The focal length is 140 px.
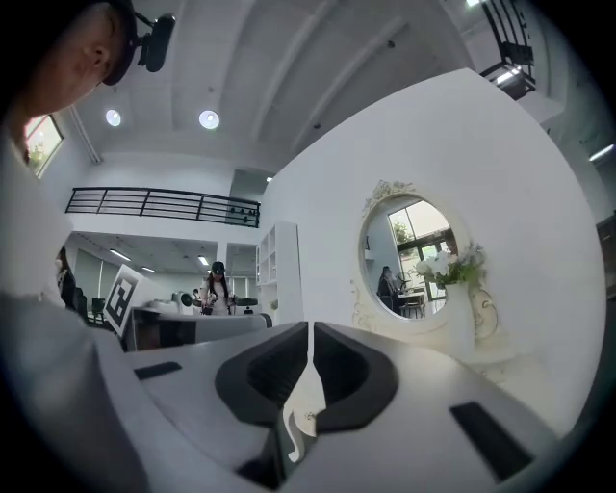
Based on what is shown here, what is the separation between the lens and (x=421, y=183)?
517 millimetres

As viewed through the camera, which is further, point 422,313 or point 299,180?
point 299,180

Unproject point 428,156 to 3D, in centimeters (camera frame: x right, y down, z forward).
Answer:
(53.1, -42.6, 48.0)

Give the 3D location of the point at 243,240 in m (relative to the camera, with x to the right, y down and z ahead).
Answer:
(-1.660, -0.271, 3.412)

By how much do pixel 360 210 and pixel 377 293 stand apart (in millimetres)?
478

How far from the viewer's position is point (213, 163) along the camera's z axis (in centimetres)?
384.7

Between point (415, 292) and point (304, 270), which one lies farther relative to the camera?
point (304, 270)

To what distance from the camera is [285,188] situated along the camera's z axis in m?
2.142

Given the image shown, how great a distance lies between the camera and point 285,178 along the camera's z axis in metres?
2.226

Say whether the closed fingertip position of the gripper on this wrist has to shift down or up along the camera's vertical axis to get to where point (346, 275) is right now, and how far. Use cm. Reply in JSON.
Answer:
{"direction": "down", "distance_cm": 10.0}

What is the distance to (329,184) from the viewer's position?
1.130 meters

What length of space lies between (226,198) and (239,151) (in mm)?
2041

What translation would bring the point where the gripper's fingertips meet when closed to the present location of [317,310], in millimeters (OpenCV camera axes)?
(61, 423, 1019)

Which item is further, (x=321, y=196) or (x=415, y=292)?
(x=321, y=196)

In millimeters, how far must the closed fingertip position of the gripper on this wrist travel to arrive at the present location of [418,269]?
499

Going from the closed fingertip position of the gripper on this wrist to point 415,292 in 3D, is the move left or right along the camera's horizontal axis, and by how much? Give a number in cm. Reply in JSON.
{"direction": "right", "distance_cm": 44.4}

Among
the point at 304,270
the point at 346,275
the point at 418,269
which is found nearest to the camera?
the point at 418,269

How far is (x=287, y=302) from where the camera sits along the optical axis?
1.354 m

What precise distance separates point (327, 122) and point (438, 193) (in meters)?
5.461

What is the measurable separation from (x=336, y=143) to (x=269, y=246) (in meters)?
1.296

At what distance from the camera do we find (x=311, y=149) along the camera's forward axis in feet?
5.021

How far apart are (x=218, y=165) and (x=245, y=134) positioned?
62.96 inches

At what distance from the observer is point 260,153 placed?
15.123 ft

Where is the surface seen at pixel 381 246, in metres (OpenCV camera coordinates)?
(0.356, -0.026, 0.688)

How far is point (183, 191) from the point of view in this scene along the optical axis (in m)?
3.115

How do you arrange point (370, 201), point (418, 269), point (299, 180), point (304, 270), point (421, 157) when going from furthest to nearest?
point (299, 180), point (304, 270), point (370, 201), point (421, 157), point (418, 269)

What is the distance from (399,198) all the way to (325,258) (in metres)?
0.643
